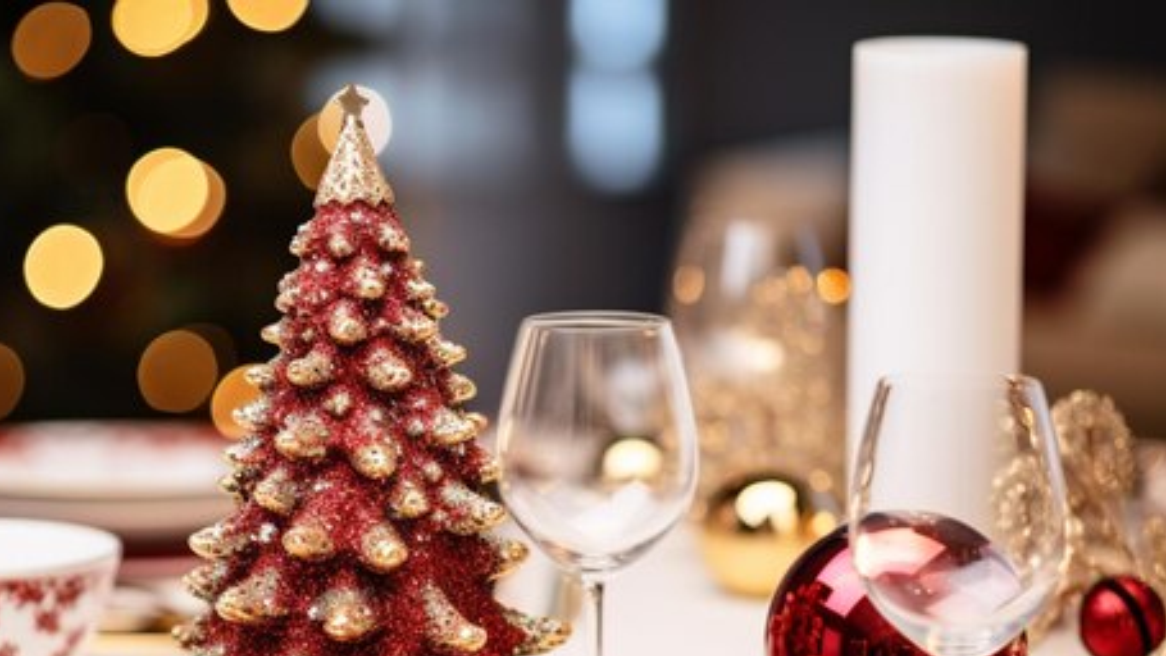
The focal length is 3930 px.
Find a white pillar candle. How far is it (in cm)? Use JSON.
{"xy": [934, 211], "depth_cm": 166.5}
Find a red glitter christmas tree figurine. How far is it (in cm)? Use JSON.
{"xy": [360, 503], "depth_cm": 144.9}
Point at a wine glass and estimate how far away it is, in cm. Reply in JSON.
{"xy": [957, 570], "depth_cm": 129.2}
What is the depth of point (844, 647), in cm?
141.4
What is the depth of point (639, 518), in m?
1.441
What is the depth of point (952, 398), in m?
1.286
